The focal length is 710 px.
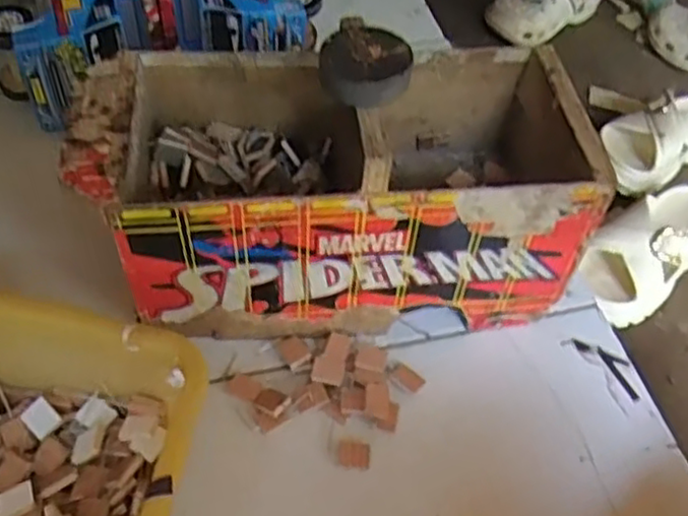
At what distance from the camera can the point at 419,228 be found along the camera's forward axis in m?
0.493

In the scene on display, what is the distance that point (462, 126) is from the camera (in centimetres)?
63.2

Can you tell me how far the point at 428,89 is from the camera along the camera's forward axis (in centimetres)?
59.5

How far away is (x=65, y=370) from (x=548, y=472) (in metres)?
0.361

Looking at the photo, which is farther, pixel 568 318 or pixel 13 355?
pixel 568 318

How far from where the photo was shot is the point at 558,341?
0.609m

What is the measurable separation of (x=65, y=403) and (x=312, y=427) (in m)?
0.180

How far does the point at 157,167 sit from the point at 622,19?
0.936 m

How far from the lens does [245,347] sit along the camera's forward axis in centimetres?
58.4

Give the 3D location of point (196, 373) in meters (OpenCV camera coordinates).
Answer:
(-0.091, 0.071, 0.435)

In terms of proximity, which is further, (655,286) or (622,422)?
(655,286)

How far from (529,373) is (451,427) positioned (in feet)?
0.280

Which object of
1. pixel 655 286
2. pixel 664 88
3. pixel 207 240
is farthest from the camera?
pixel 664 88

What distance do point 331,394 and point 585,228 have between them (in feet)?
0.753

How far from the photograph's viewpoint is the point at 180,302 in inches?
20.84

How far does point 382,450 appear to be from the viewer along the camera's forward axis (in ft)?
1.758

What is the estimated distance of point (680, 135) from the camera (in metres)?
0.863

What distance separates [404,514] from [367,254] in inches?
7.49

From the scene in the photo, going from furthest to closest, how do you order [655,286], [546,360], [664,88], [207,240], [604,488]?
[664,88]
[655,286]
[546,360]
[604,488]
[207,240]

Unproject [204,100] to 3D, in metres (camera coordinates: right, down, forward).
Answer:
(-0.114, -0.129, 0.575)

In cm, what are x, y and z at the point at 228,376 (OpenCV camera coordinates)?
(-9.3, 9.5, 56.7)

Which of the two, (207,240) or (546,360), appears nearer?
(207,240)

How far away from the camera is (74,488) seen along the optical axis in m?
0.456
